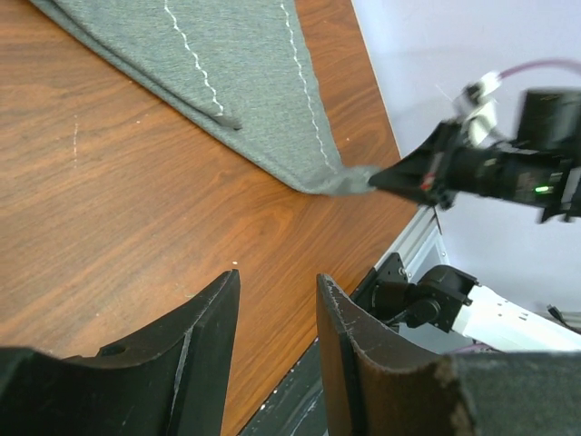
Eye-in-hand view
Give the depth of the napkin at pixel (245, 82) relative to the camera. Approx. 42.5 centimeters.
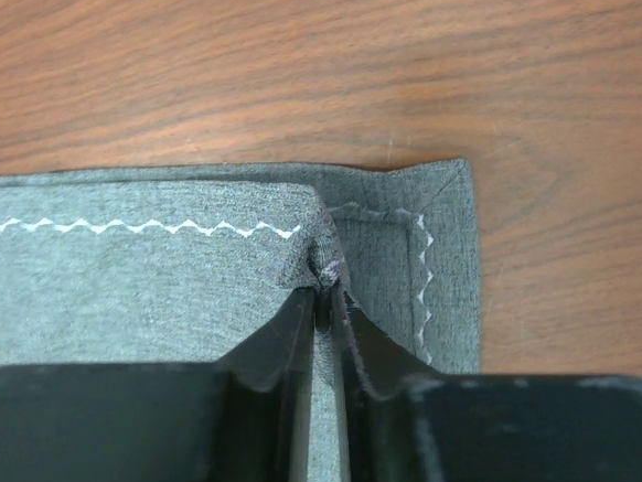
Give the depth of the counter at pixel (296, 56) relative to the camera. Approx. 18.1 centimeters.
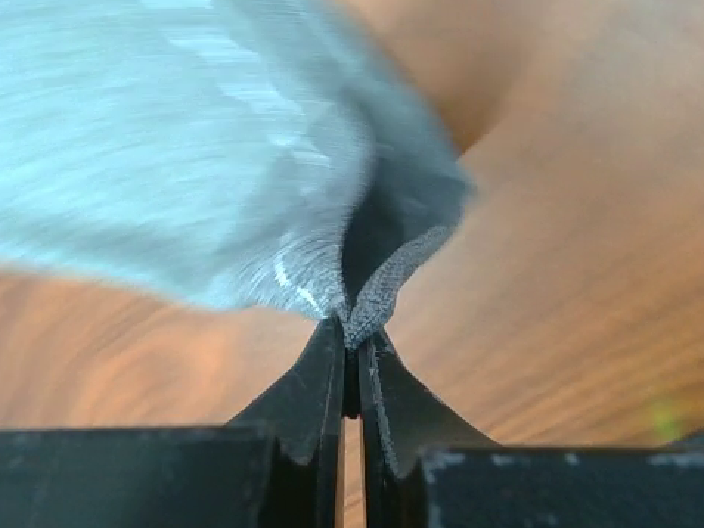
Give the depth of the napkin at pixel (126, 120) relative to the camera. Approx. 20.3 centimeters.
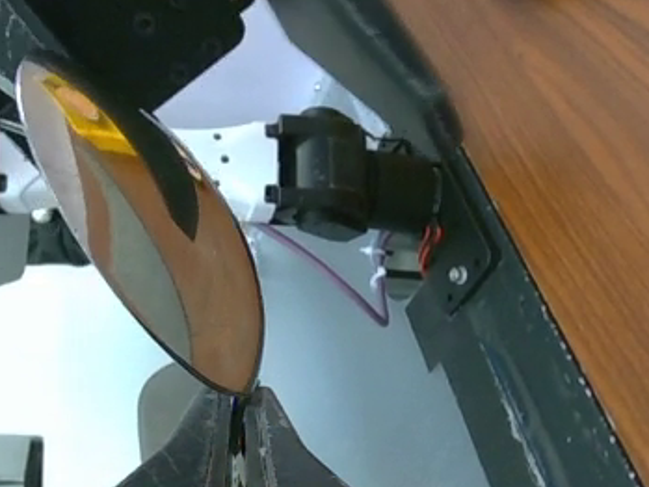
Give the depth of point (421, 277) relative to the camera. Approx. 62.6 centimeters.
